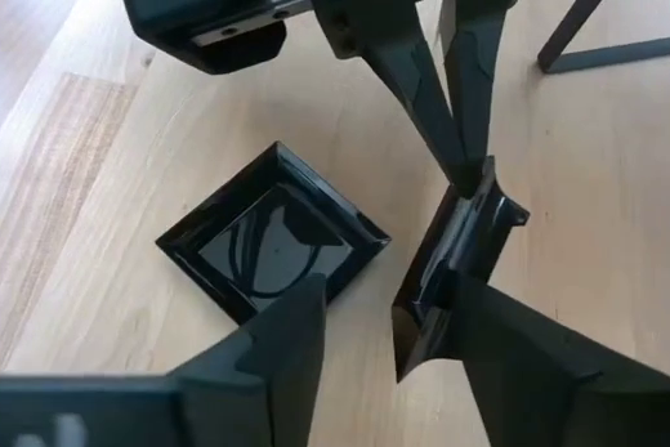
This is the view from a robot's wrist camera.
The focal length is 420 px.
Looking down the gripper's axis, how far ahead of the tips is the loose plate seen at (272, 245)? 6.0 centimetres.
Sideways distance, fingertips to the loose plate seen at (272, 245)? Left: 4.1 centimetres.
